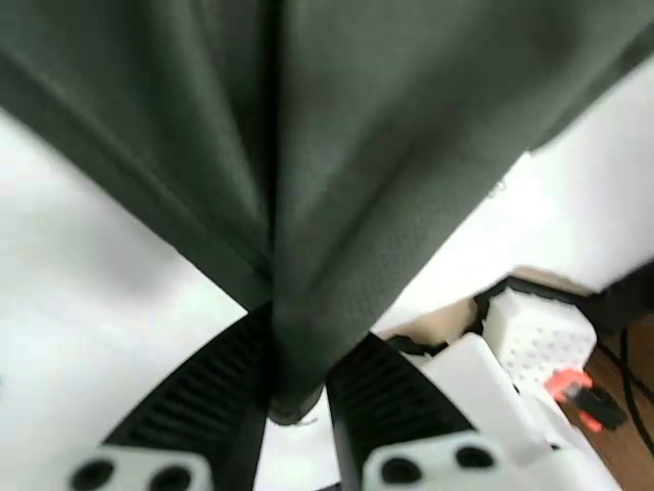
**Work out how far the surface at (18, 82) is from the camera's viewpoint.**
11.1 centimeters

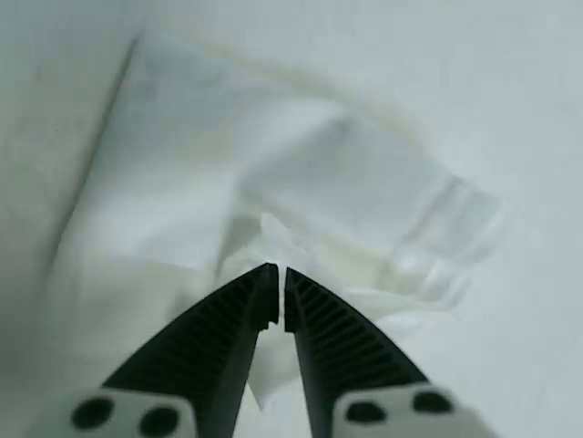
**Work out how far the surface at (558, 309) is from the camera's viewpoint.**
20.8 centimeters

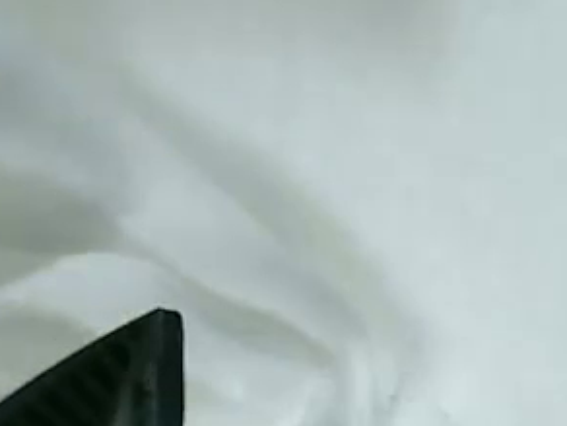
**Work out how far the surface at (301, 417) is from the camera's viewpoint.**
18.1 centimeters

